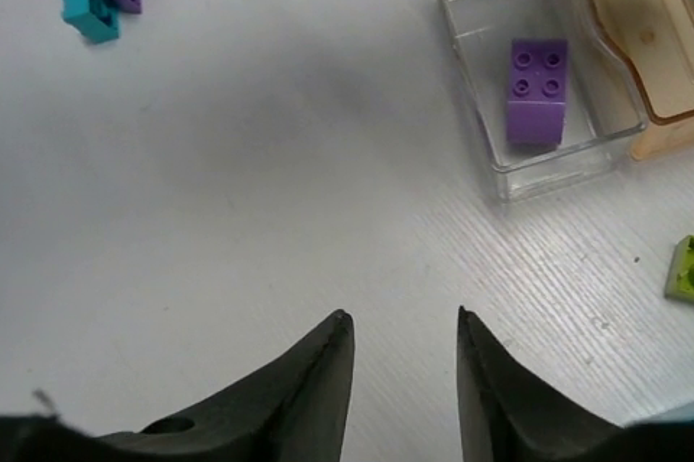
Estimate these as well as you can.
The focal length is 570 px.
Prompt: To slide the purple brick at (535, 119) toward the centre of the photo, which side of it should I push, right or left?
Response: right

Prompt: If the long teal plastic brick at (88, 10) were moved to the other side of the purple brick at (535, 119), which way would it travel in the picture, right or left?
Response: right

